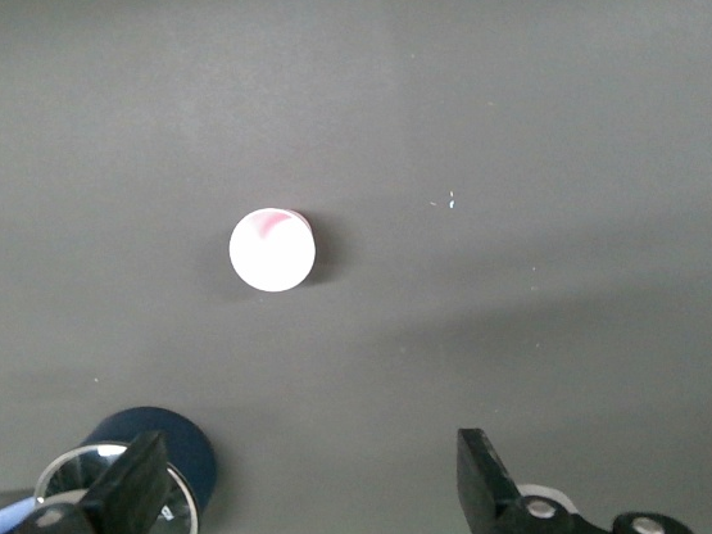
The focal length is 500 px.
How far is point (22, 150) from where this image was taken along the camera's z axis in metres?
0.501

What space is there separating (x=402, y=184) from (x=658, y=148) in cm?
25.3

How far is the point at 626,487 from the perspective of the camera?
57.6cm

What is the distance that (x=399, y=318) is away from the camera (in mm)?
536

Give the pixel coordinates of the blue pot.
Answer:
(172, 426)

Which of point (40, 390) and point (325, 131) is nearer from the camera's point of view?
point (325, 131)

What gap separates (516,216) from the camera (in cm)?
50.9

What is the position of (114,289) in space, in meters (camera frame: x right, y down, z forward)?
(-0.262, 0.024, 0.533)

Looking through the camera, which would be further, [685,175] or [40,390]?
[40,390]

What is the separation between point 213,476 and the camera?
1.876 ft

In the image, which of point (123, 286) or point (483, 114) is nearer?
point (483, 114)

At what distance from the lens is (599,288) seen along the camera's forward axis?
0.524 metres

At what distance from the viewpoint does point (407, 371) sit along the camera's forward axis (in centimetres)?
54.9

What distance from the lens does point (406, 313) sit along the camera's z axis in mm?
534

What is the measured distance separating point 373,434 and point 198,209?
31.6 cm

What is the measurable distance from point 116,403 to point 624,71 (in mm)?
639

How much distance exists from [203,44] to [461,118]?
0.260m

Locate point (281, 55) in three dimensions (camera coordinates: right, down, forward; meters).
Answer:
(-0.072, -0.203, 0.479)
